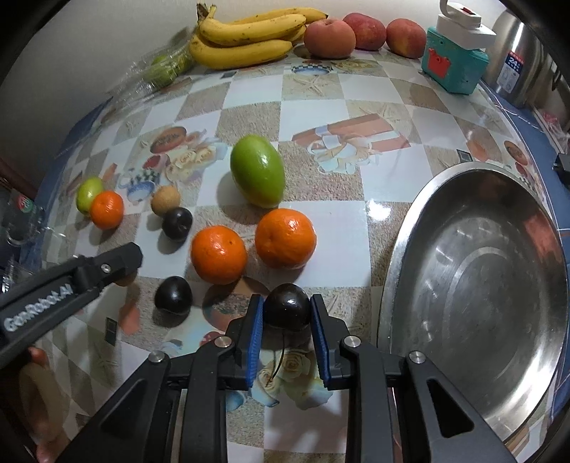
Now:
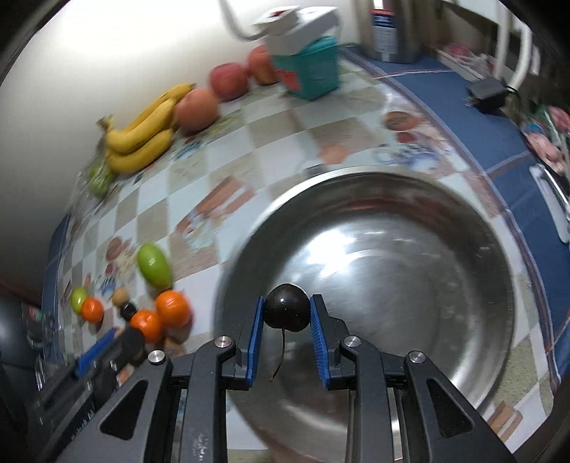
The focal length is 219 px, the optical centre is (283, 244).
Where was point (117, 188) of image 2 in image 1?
[188, 81]
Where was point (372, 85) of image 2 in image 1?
[494, 110]
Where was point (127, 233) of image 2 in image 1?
[199, 124]
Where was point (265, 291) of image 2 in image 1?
[423, 254]
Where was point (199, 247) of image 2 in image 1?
[332, 171]
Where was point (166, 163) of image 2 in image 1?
[278, 71]
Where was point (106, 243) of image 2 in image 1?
[157, 131]
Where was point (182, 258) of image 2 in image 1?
[302, 175]
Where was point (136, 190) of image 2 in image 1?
[224, 84]
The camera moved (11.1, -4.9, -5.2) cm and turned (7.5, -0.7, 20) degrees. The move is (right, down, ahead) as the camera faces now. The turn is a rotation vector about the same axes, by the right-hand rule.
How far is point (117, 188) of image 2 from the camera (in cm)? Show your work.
Same point in image 1: (188, 81)
Lens distortion: too large to triangulate
Depth ≈ 33.4 cm
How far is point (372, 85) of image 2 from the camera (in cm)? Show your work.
Same point in image 1: (494, 110)
Lens distortion: too large to triangulate
Depth ≈ 24.6 cm
